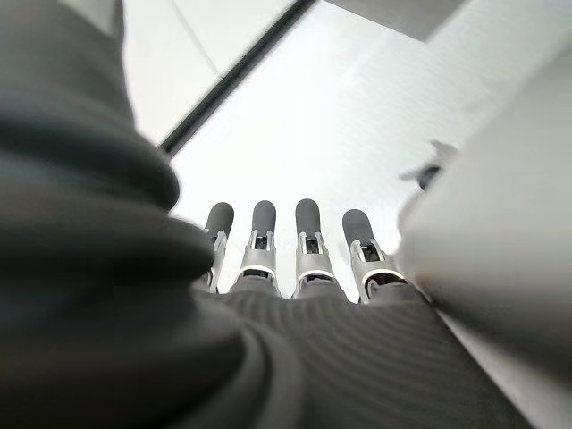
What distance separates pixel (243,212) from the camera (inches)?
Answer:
27.8 in
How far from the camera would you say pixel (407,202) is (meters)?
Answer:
0.634 m
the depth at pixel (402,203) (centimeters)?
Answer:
63.7 cm
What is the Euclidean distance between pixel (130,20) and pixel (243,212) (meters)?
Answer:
0.446 m
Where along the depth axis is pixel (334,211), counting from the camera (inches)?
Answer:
25.7 in
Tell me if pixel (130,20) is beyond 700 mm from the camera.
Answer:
No
